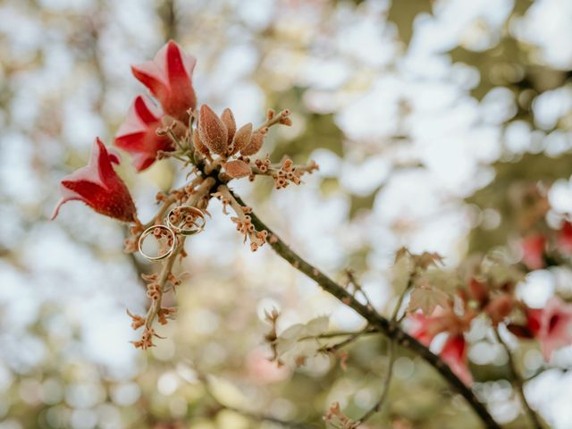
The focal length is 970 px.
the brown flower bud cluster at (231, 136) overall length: 2 inches
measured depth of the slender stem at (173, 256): 20 inches
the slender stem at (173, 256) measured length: 3 inches
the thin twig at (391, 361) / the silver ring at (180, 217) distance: 6 inches
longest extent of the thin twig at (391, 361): 4 inches
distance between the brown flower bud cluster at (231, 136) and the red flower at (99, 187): 3 inches
